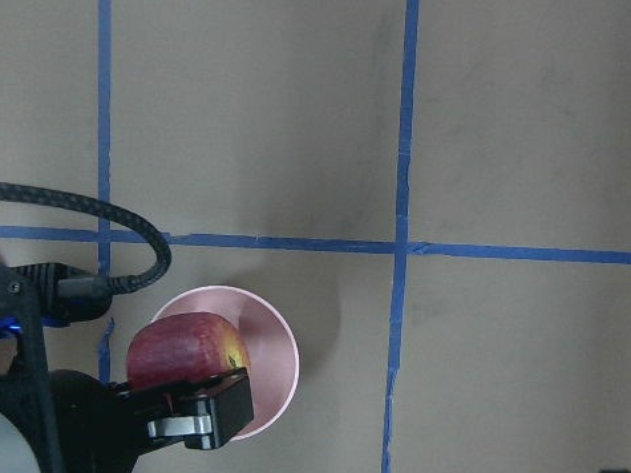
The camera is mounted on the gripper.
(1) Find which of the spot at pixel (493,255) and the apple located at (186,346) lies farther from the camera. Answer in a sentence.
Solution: The spot at pixel (493,255) is more distant.
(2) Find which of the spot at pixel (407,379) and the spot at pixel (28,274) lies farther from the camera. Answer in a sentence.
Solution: The spot at pixel (407,379) is more distant.
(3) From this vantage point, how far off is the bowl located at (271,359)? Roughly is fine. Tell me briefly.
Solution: Depth: 51 cm.
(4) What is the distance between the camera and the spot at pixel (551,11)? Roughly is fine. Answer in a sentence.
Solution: The depth is 48 cm.
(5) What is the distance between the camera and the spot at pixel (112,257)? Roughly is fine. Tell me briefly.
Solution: 52 cm from the camera.
